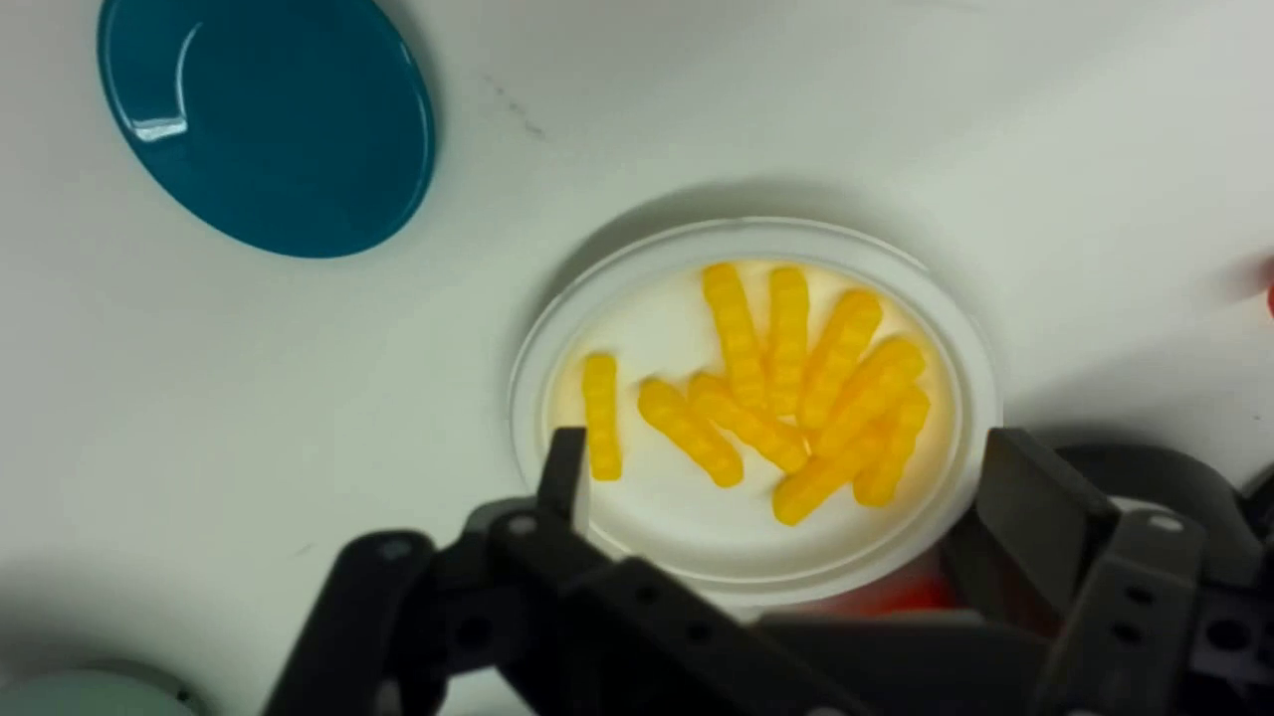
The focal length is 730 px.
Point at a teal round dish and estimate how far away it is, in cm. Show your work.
Location: (267, 95)
Edge pixels: (120, 128), (434, 128)
Span in the image = 434 - 120 = 314 px
Real span ≈ 9.8 cm
Depth = focal length * real span / span in the image = 730 * 9.8 / 314 = 22.8 cm
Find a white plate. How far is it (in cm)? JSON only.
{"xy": [661, 515], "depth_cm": 29.9}
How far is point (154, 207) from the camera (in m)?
0.248
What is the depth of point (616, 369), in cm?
26.8
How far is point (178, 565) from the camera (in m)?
0.354
